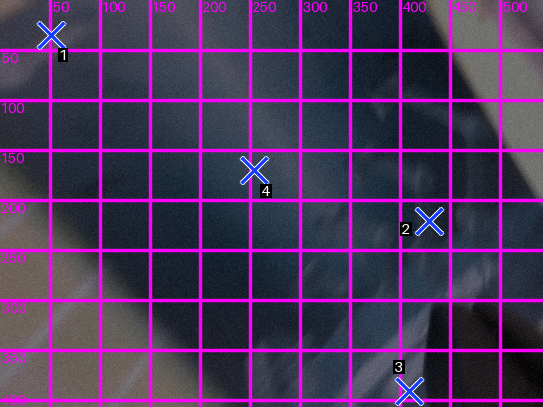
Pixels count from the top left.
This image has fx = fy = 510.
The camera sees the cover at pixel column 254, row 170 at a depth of 12.7 inches.
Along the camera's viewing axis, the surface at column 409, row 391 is 12.6 inches out.
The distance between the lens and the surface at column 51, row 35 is 11.1 inches.
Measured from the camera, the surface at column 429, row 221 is 15.6 inches away.
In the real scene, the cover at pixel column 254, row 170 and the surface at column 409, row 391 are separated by 6.6 inches, point to point.
